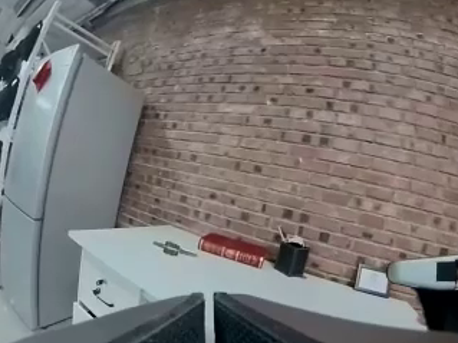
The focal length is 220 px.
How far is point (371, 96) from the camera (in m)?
0.776
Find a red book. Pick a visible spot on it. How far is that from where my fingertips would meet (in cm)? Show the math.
Where the fingertips would meet: pixel (218, 290), depth ≈ 11.0 cm
Red book: pixel (218, 244), depth ≈ 86.3 cm
Forward = object depth - fingertip depth = 86.3 - 11.0 = 75.3 cm
Right of the fingertips ≈ 5.4 cm
Down from the fingertips ≈ 16.7 cm
Straight-line distance = sqrt(forward^2 + right^2 + down^2) = sqrt(75.3^2 + 5.4^2 + 16.7^2) = 77.3 cm
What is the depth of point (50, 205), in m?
0.913
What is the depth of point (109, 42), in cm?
172.2
